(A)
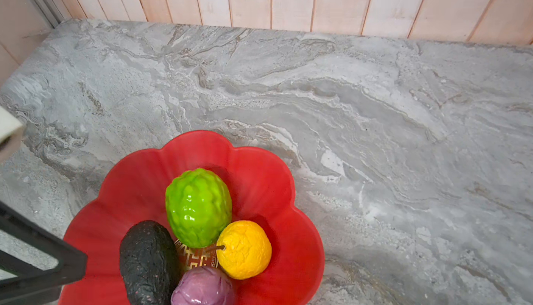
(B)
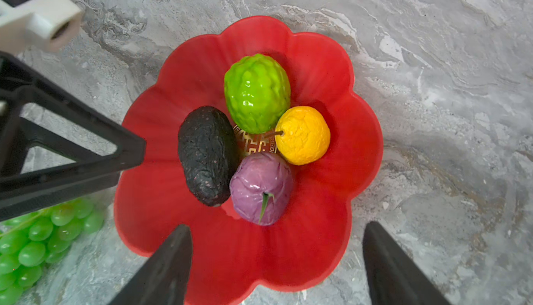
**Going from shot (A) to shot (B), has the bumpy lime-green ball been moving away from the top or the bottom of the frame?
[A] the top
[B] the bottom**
B

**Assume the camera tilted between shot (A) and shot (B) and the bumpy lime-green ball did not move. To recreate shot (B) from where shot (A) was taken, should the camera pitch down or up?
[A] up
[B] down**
B

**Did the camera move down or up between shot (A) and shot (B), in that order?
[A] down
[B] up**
A

